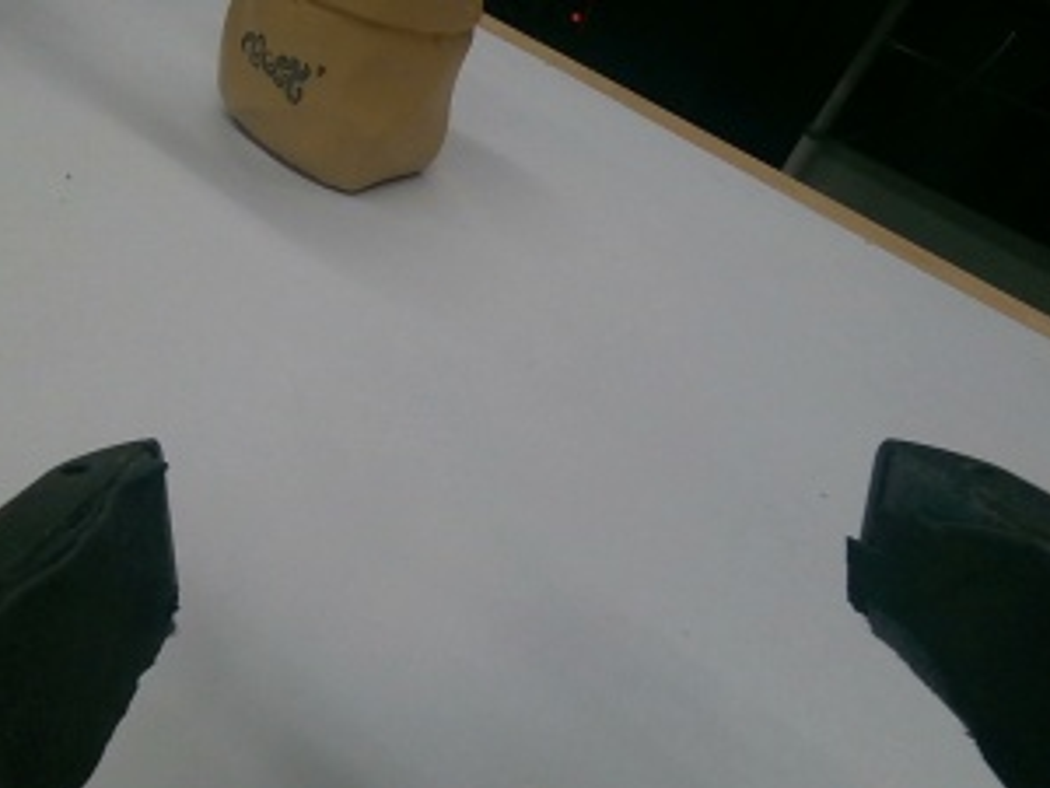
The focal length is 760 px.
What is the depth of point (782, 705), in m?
0.165
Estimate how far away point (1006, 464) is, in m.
0.265
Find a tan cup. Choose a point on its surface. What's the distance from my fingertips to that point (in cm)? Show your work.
Where the fingertips would meet: pixel (509, 479), depth ≈ 11.2 cm
Tan cup: pixel (348, 78), depth ≈ 23.9 cm
Ahead = object depth - fingertip depth = 23.9 - 11.2 = 12.7 cm
Right of the fingertips ≈ -4.1 cm
Down from the fingertips ≈ -11.7 cm
Total distance = √(ahead² + right² + down²) = √(12.7² + (-4.1)² + (-11.7)²) = 17.7 cm
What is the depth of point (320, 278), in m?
0.228
